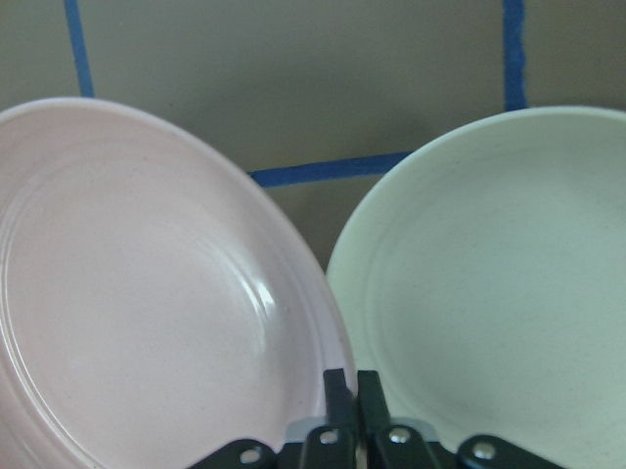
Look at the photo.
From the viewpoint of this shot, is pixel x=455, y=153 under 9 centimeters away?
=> no
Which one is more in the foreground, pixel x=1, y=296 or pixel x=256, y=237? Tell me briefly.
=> Should be pixel x=256, y=237.
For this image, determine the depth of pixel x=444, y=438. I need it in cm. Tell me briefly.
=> Its depth is about 24.3 centimeters.
